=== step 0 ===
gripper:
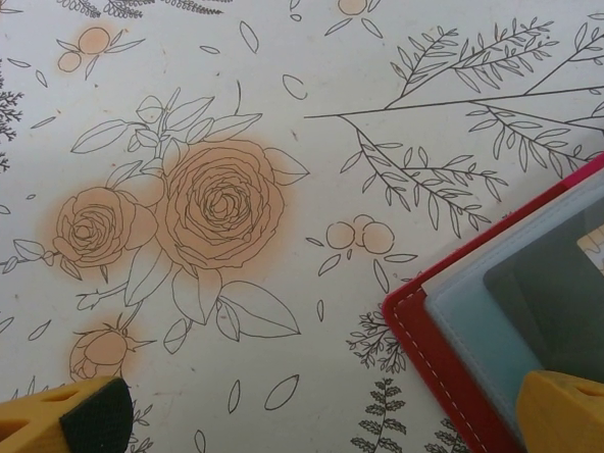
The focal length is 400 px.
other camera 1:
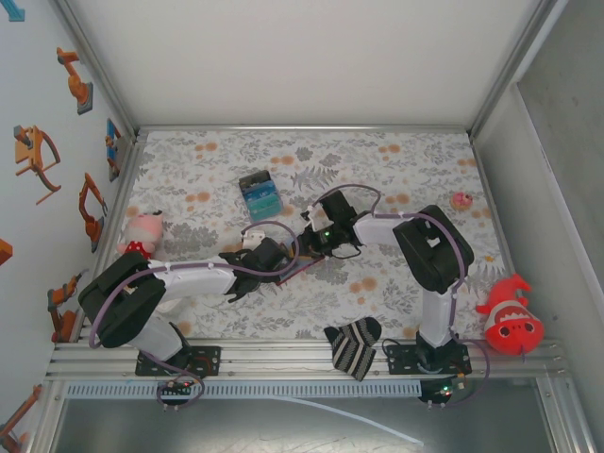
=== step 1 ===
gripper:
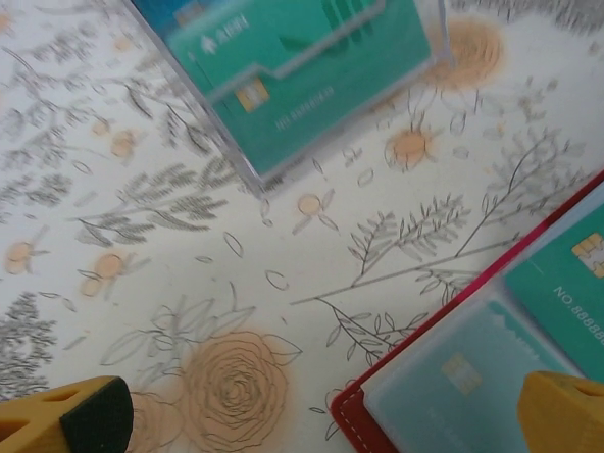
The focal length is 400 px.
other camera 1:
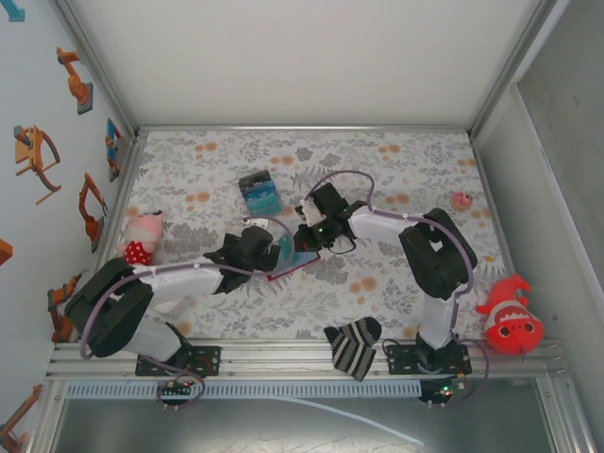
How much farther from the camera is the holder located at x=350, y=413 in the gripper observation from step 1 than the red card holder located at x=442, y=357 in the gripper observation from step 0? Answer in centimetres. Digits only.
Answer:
2.6
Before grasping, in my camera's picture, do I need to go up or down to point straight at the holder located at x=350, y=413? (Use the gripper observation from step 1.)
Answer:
down
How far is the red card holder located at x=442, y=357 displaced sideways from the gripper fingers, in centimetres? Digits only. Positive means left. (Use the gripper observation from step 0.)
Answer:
-3.1
